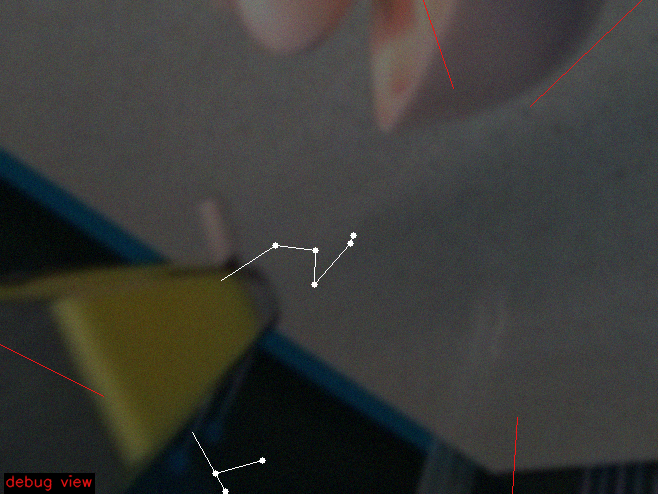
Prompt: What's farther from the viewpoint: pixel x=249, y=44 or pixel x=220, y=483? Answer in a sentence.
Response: Pixel x=220, y=483 is further.

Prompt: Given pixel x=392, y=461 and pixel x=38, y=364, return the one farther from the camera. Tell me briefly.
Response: pixel x=392, y=461

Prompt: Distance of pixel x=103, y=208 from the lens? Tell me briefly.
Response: Approximately 65.3 cm.

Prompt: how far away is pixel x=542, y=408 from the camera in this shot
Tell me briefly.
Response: Somewhere near 65.8 cm.

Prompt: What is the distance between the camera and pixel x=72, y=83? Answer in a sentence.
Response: It's 51.8 cm away.

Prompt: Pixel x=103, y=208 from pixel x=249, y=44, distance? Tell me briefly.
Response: 28.6 cm

